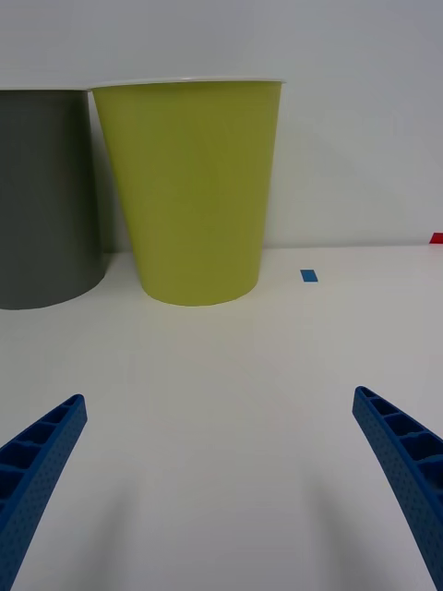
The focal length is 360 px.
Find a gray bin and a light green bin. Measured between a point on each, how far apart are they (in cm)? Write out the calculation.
Gray bin: at (50, 236), depth ≈ 40.0 cm
Light green bin: at (193, 183), depth ≈ 35.0 cm
Difference in the image plane ≈ 16.8 cm
Depth difference = 40.0 - 35.0 = 5.0 cm
Straight-line distance = √(difference in the image plane² + depth difference²) = √(16.8² + 5.0²) = 17.5 cm
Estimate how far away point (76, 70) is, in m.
0.461
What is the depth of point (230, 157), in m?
0.344
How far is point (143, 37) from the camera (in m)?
0.444
